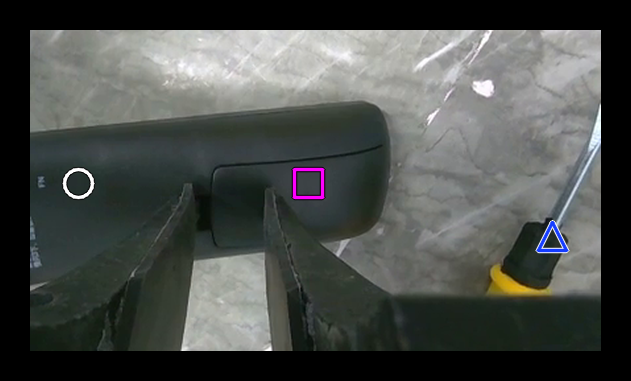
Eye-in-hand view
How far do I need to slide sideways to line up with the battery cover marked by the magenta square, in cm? 2.4 centimeters to the right.
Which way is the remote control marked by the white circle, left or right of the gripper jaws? Left.
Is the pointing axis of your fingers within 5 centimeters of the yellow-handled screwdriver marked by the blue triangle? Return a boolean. False
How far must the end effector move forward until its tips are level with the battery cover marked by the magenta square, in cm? 0.9 centimeters.
